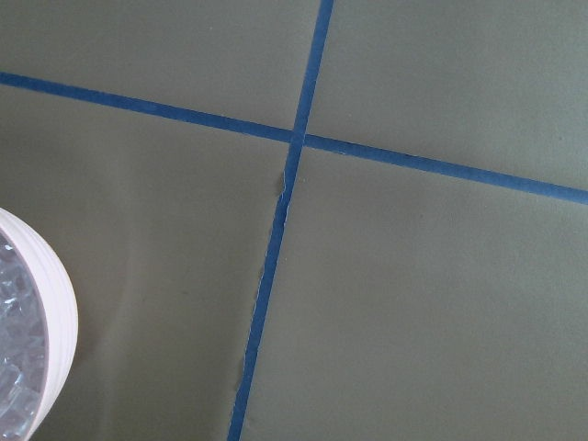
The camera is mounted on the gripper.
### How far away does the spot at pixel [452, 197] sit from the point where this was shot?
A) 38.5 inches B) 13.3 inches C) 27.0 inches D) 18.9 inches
B)

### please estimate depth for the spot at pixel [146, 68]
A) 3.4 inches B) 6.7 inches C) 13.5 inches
C)

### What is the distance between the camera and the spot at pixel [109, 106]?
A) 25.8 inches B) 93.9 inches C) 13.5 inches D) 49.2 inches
C)

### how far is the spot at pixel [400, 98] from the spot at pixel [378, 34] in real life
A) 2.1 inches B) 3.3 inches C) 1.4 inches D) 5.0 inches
A)

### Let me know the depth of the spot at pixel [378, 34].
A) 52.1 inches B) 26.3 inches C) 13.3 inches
C)

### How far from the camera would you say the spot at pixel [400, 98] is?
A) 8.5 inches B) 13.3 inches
B)

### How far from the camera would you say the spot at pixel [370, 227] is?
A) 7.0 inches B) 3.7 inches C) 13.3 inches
C)

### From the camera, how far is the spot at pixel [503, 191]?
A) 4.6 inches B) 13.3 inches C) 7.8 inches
B)

